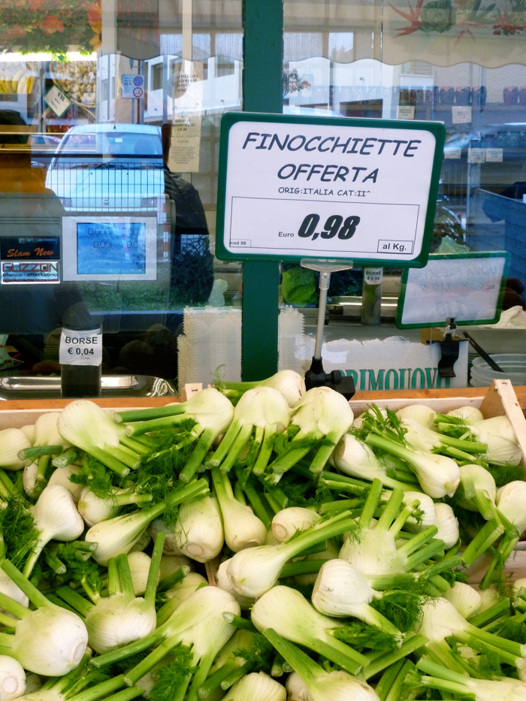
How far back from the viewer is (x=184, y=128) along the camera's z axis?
3.13 meters

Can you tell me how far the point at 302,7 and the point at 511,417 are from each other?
2581 mm

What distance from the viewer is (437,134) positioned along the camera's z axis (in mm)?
1391

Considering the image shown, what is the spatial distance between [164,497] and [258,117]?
2.43 feet

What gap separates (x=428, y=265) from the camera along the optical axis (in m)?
2.33

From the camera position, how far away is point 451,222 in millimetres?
3809

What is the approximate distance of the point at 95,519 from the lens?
1.11 metres

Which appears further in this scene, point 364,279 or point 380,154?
point 364,279

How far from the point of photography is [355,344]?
227cm

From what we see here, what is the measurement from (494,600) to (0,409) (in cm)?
103

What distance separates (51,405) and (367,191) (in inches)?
32.3

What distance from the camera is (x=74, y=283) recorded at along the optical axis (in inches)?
115

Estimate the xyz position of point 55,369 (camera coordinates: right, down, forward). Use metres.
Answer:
(-0.84, 0.08, 2.83)

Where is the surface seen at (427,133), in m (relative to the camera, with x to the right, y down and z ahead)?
(0.33, -0.44, 1.39)

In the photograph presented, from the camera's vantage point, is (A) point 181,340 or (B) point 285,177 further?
(A) point 181,340

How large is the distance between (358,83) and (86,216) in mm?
1561

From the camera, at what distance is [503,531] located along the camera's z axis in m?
1.23

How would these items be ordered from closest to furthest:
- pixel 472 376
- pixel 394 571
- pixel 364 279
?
pixel 394 571 → pixel 472 376 → pixel 364 279

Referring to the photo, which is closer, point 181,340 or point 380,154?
point 380,154

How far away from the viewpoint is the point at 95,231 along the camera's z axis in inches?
117

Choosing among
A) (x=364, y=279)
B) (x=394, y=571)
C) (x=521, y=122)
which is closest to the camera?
(x=394, y=571)

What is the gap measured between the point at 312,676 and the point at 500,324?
2504 mm

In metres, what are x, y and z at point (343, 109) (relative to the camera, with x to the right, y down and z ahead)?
(0.41, -1.23, 3.54)
